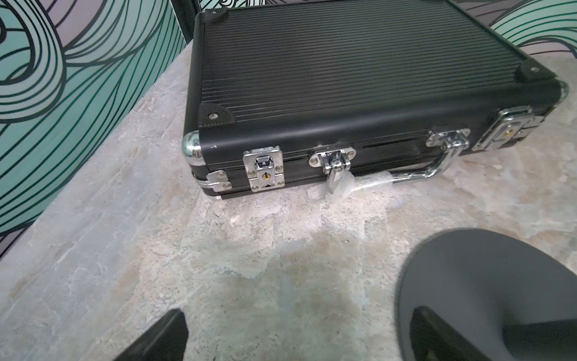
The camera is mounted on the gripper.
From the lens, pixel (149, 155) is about 23.4 centimeters away.
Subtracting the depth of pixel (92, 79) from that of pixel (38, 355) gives -12.7 centimeters.
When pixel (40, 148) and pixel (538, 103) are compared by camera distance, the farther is pixel (40, 148).
